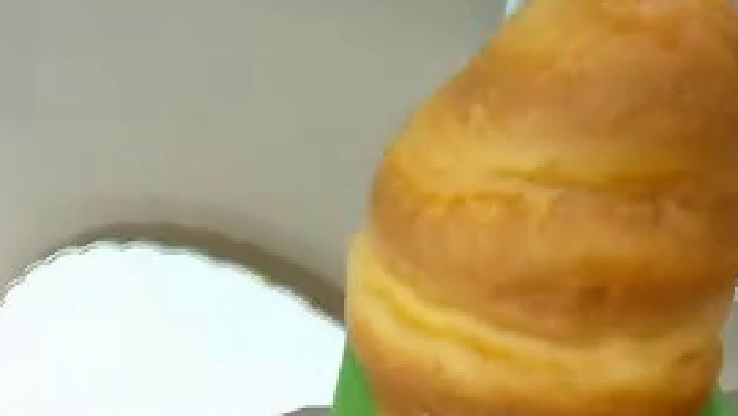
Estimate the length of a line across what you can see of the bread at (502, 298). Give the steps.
True size ≈ 4.3 cm
Endpoints: (350, 263), (720, 350)
Size in pixels = √((720 − 350)² + (350 − 263)²) = 380 px
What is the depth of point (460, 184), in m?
0.101
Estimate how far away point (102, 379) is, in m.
0.376
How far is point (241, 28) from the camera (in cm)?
31.5
